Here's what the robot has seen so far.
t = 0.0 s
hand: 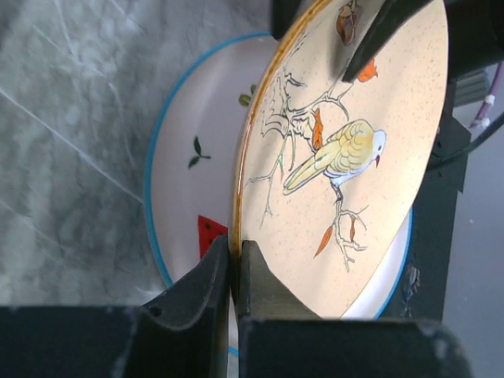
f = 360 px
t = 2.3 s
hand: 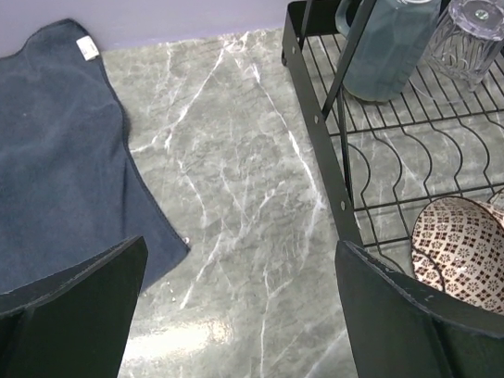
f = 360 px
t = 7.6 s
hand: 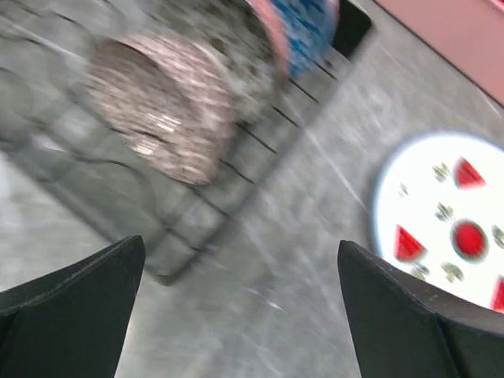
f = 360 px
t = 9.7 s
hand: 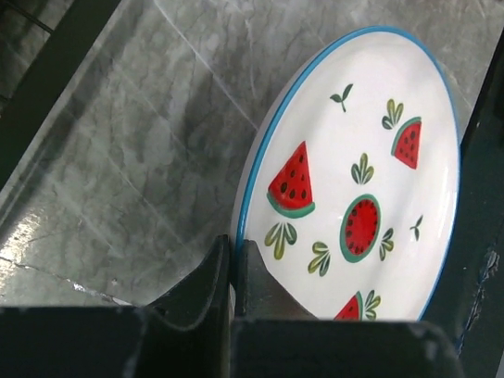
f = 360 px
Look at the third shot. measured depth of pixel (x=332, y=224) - 32.5 centimeters
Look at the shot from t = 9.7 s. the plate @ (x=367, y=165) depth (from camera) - 20.8 centimeters
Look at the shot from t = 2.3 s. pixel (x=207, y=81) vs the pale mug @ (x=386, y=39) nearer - The pale mug @ (x=386, y=39)
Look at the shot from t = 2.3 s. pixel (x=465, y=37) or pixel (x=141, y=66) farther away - Pixel (x=141, y=66)
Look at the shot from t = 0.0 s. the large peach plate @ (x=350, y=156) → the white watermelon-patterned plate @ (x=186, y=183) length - 9.1 centimeters
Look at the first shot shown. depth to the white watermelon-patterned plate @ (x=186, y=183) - 20.9 centimeters
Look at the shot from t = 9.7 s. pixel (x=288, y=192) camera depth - 16.8 centimeters
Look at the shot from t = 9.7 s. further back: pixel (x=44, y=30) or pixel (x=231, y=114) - Pixel (x=231, y=114)
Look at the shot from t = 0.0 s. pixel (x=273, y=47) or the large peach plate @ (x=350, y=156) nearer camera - The large peach plate @ (x=350, y=156)
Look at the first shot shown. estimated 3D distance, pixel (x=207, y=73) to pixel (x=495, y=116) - 34.8 centimeters
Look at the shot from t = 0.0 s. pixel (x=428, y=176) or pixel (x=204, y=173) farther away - Pixel (x=428, y=176)
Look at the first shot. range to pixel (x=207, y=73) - 22.1 centimeters
